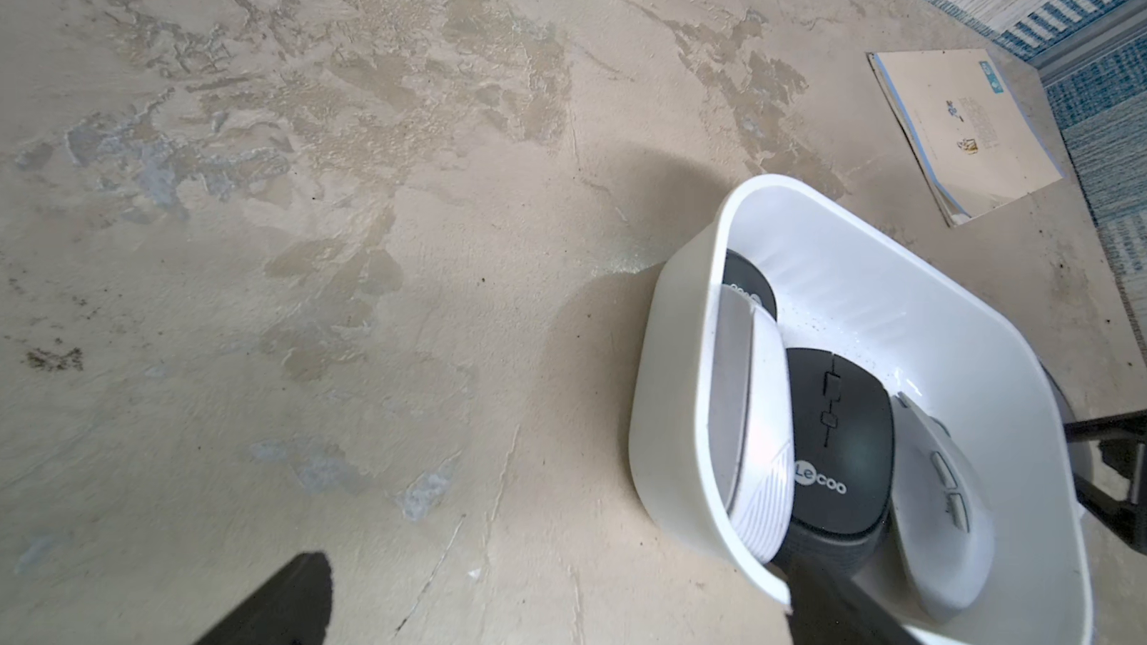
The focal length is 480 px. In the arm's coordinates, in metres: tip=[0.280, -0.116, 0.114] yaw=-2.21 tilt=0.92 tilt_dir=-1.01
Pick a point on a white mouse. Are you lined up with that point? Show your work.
White mouse: pixel (946, 531)
Going straight down, the gripper lands at: (452, 545)
Offset right in the image ~ 0.229 m
Offset up in the image ~ 0.000 m
Image right, in the arm's axes = (cos(yaw), sin(yaw)) = (cos(-2.21), sin(-2.21)) = (-0.597, -0.803)
Image up, in the arm's axes = (-sin(yaw), cos(yaw)) = (0.803, -0.597)
Move = offset right * image right + offset up * image up = 0.229 * (-0.597, -0.803) + 0.000 * (0.803, -0.597) = (-0.137, -0.184) m
New position = tip + move = (0.280, -0.116) + (-0.137, -0.184) = (0.143, -0.300) m
Distance to move = sqrt((-0.137)**2 + (-0.184)**2) = 0.229 m
Lined up (within 0.02 m)? 0.229 >= 0.02, so no
